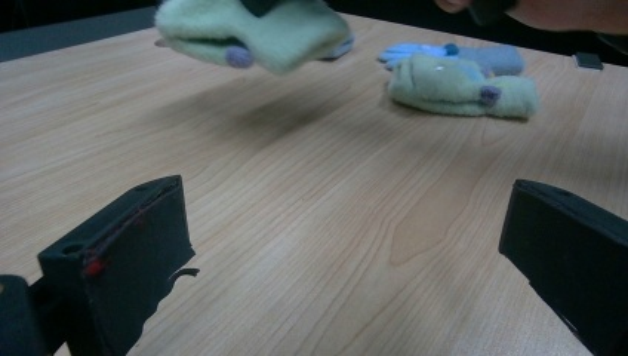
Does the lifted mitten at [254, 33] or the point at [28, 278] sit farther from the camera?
The lifted mitten at [254, 33]
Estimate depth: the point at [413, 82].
25.6 centimeters
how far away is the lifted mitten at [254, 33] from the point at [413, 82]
13.3 centimeters
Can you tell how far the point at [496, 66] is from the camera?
30.7 centimeters
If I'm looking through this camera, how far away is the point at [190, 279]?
14.4 centimeters
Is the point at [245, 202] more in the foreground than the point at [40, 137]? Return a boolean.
True
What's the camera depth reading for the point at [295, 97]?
28.5 centimeters
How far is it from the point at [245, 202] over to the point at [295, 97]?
13.5 centimeters
